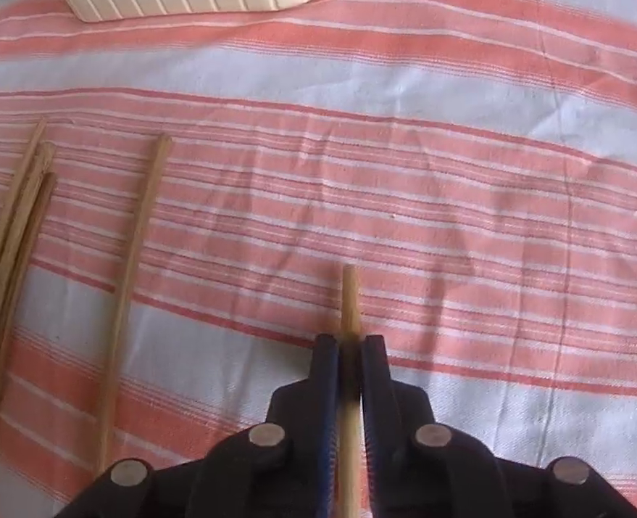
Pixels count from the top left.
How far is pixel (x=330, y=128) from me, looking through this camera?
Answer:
Around 15.4 centimeters
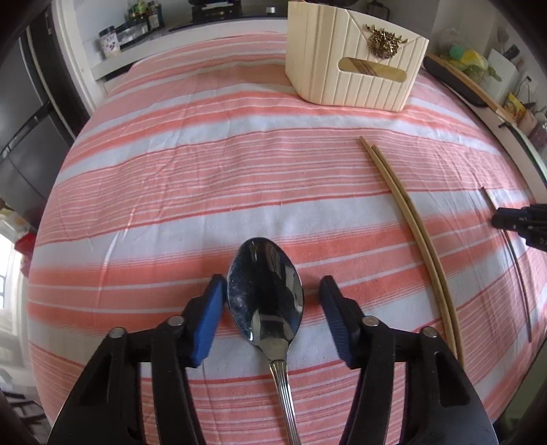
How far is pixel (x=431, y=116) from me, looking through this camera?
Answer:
Around 23.2 centimeters
